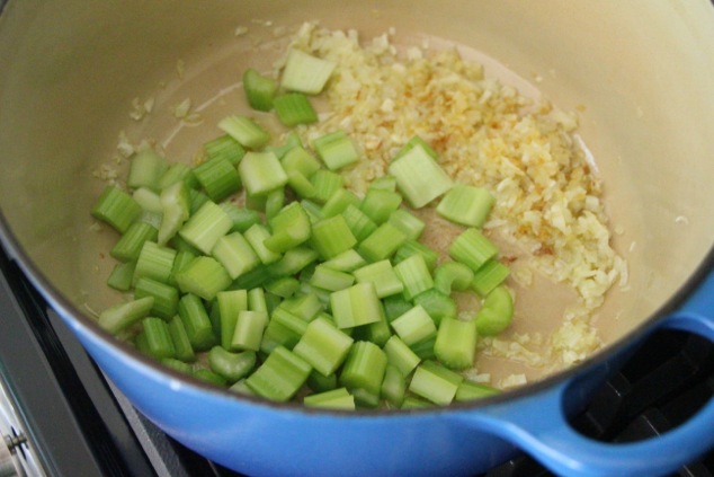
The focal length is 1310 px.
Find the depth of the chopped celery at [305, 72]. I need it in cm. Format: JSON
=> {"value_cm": 54.7}
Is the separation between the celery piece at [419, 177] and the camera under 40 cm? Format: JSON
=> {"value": false}
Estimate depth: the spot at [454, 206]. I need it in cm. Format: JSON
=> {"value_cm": 51.6}
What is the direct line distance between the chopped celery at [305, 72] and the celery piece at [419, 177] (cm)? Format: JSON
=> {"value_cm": 7.1}
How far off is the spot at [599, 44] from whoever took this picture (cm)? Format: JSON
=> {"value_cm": 53.0}
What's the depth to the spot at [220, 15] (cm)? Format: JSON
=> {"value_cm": 55.3}
